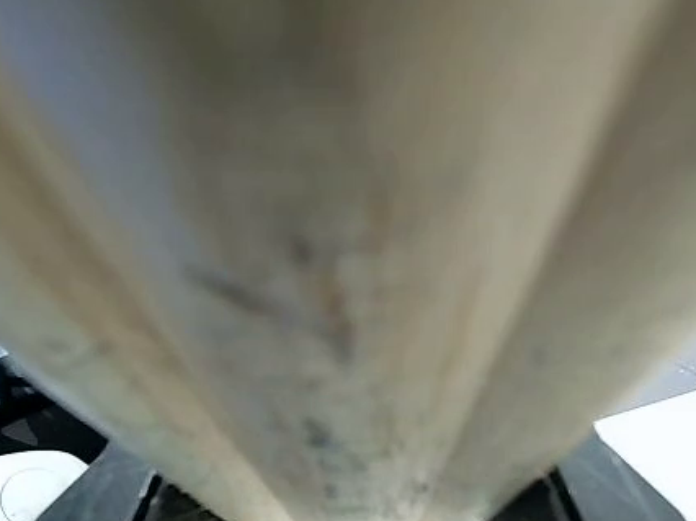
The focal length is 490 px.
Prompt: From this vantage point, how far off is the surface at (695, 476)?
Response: Roughly 46.3 cm.

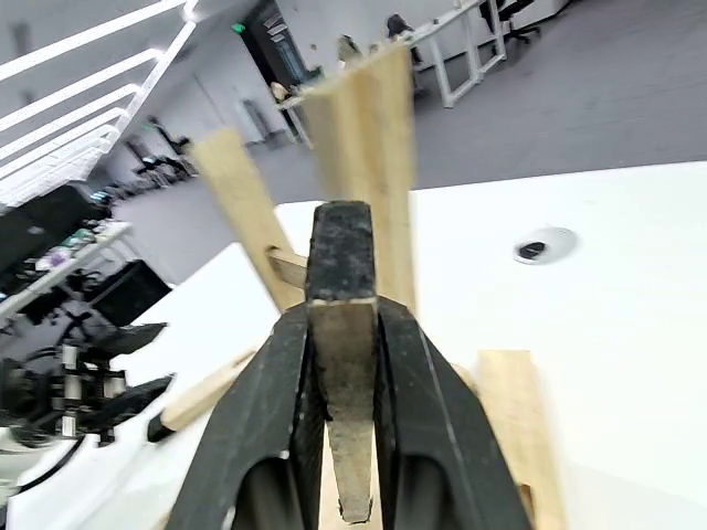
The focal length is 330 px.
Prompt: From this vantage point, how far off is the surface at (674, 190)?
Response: Roughly 31.0 cm.

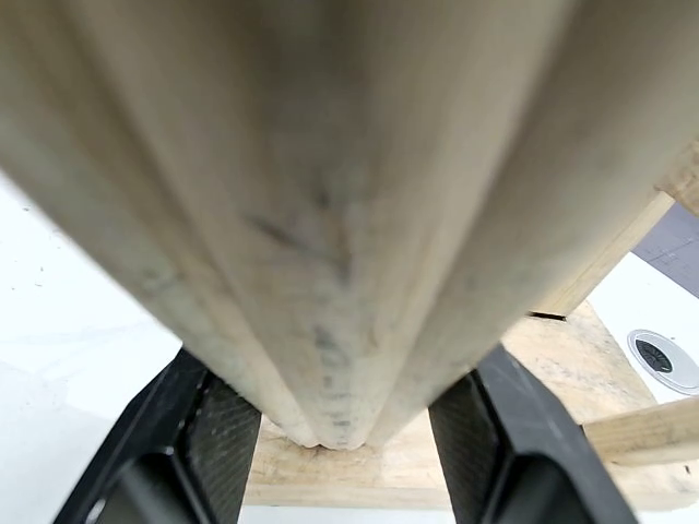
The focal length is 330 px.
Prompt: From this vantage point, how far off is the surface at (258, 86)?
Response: Roughly 3.0 cm.

